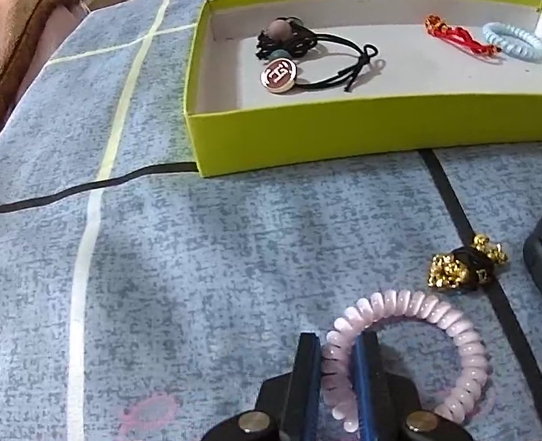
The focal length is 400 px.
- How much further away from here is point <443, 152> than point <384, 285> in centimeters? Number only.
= 3.7
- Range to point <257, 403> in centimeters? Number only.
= 9.1
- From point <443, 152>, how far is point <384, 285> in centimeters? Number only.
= 7.8
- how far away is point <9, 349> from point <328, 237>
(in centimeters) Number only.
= 14.0
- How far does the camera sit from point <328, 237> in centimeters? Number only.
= 15.0
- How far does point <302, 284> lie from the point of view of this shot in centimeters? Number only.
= 13.9
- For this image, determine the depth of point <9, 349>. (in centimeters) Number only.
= 13.0
